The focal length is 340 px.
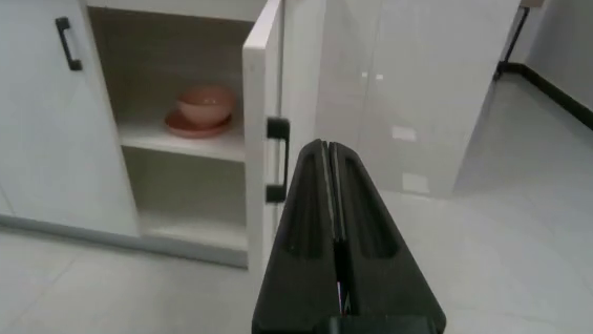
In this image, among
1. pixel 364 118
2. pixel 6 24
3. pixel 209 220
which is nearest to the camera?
pixel 6 24

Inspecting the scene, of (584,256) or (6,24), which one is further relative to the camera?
(584,256)

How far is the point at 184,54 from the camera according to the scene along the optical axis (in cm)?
112.1

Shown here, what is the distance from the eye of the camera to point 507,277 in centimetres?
107.3

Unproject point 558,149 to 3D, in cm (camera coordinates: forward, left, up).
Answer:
(180.6, -140.9, 9.3)

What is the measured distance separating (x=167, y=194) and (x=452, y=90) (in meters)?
1.031

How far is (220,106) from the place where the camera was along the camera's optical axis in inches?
33.02

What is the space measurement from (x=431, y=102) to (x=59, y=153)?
1.163m

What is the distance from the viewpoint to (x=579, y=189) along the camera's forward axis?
150.6cm

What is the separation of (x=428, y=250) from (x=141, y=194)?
0.957 m

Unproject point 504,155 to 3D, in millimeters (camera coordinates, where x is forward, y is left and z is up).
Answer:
(1713, -1052, 55)

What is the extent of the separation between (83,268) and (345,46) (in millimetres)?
1072

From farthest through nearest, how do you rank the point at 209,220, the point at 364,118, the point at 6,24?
the point at 364,118 > the point at 209,220 > the point at 6,24

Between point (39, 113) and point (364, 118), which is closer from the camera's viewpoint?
point (39, 113)

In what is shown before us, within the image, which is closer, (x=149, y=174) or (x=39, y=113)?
(x=39, y=113)

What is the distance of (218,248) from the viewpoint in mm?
1007

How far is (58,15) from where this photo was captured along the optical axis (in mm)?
668

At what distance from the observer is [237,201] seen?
106.4 cm

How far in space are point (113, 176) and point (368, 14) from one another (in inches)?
35.58

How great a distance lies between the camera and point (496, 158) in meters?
1.699

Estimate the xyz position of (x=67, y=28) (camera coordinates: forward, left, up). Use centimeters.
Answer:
(67.6, 44.9, 27.2)

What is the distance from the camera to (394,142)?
1351mm

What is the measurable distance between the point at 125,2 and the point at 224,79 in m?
0.509
